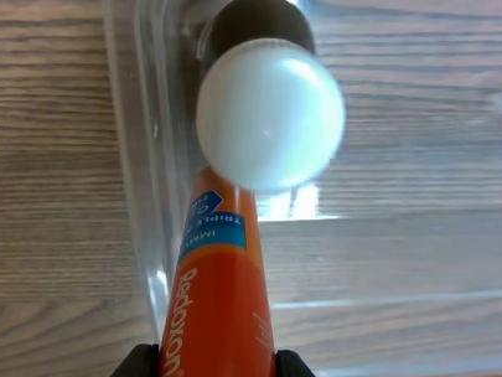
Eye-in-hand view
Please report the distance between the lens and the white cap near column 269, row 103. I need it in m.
0.075m

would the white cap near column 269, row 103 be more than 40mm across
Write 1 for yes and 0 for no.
0

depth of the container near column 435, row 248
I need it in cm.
22.9cm

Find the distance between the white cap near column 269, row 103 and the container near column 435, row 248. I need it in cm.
19.6cm

